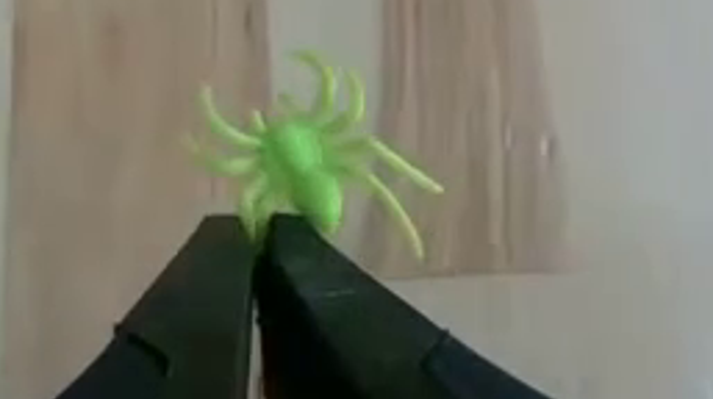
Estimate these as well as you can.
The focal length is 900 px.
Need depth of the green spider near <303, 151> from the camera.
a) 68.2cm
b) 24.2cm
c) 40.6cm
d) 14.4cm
d)

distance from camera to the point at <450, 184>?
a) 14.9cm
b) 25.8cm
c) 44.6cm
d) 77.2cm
a)

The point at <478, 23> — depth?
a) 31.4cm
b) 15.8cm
b)

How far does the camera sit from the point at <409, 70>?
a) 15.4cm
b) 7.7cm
a)

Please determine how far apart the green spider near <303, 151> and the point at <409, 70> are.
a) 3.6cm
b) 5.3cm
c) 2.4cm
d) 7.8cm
c)

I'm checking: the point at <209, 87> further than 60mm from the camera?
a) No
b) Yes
b)

